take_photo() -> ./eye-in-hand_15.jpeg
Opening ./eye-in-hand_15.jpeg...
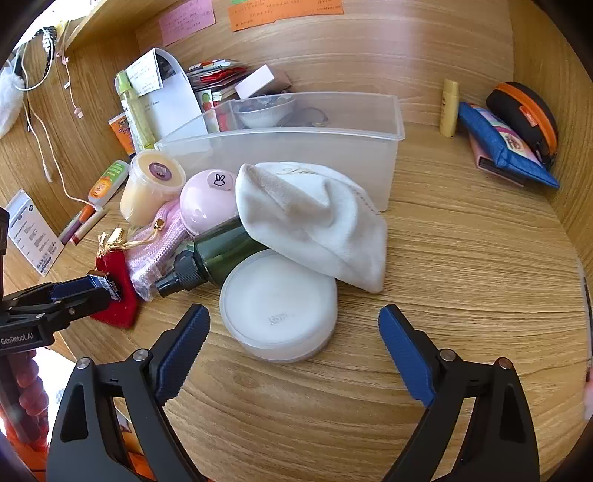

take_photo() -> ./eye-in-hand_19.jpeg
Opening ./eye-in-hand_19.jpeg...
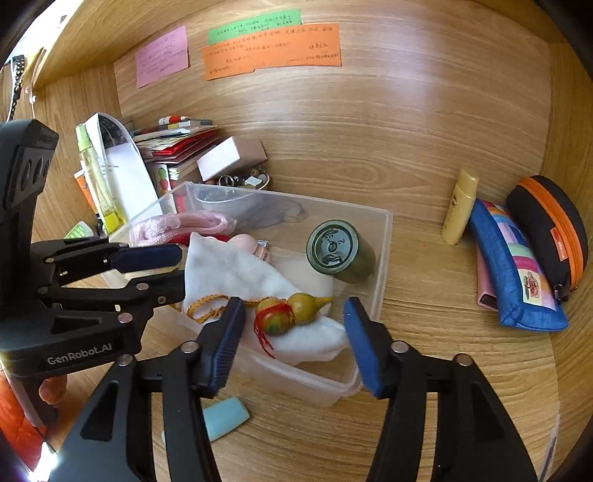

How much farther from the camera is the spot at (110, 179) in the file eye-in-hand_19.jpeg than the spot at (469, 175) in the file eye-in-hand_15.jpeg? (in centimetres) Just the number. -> 7.3
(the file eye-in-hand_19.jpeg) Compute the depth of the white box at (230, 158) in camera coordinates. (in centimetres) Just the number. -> 26.5
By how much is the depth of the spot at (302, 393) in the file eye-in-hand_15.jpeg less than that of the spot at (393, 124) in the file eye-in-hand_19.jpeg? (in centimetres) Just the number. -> 13.6
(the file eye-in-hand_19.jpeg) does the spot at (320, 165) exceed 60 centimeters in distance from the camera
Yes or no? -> No.
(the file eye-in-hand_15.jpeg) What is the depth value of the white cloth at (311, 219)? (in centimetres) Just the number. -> 11.3
